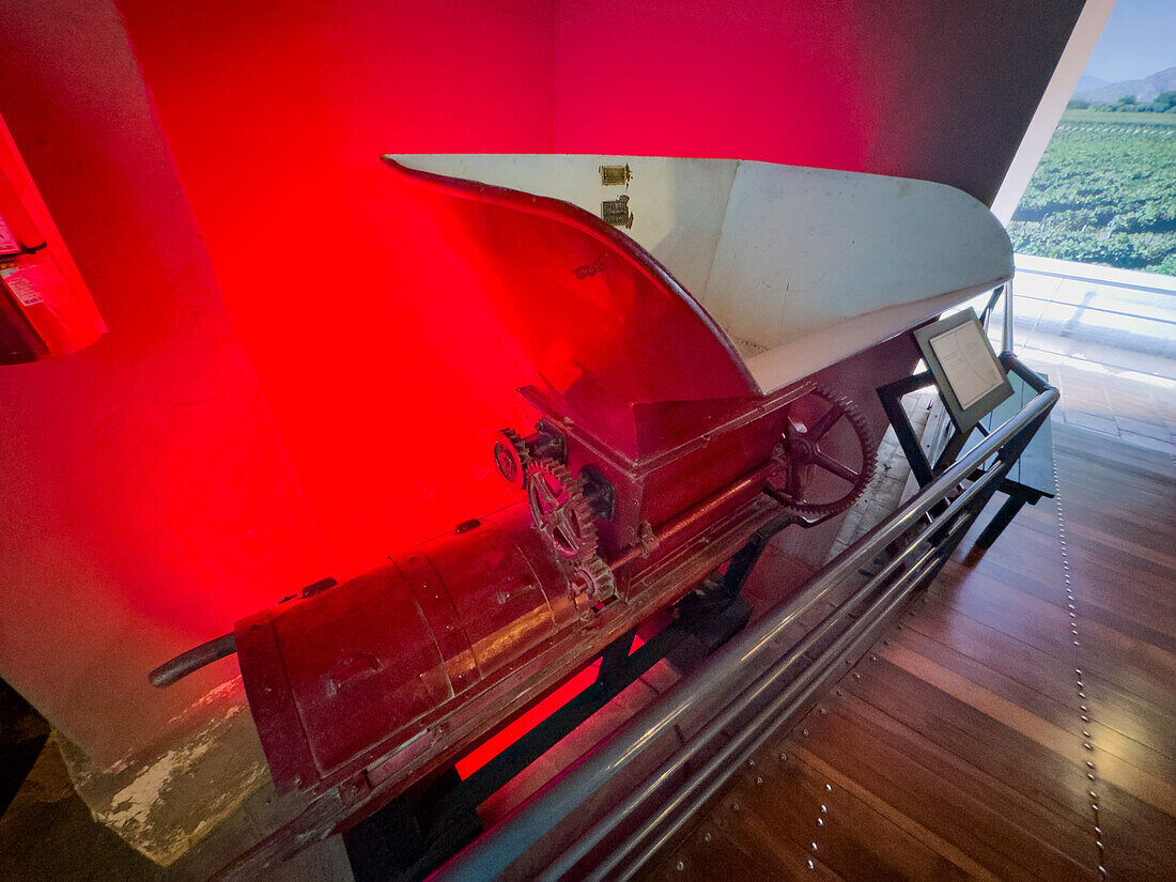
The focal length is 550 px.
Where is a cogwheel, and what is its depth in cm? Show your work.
Location: (820, 459)
Edges: (816, 514), (830, 391)
Size in pixels = √((830 − 816)² + (514 − 391)²) = 124 px
Physical size ≈ 32.3 cm
Depth = focal length × physical size ÷ size in pixels = 550 × 32.3 ÷ 124 = 143.3 cm
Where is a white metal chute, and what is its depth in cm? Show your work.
Location: (784, 244)
Edges: (398, 159), (1009, 277)
Size in pixels = √((1009 − 398)² + (277 − 159)²) = 622 px
Physical size ≈ 159.9 cm
Depth = focal length × physical size ÷ size in pixels = 550 × 159.9 ÷ 622 = 141.4 cm
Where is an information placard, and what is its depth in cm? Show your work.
Location: (963, 367)
Edges: (944, 319), (983, 416)
Size in pixels = √((983 − 944)² + (416 − 319)²) = 105 px
Physical size ≈ 27.4 cm
Depth = focal length × physical size ÷ size in pixels = 550 × 27.4 ÷ 105 = 143.5 cm
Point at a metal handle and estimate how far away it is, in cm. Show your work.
Location: (191, 660)
Edges: (151, 681), (235, 639)
Size in pixels = √((235 − 151)² + (681 − 639)²) = 94 px
Physical size ≈ 17.5 cm
Depth = focal length × physical size ÷ size in pixels = 550 × 17.5 ÷ 94 = 102.4 cm
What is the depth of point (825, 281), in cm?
142.0
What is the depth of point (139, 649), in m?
1.246
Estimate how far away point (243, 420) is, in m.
1.223
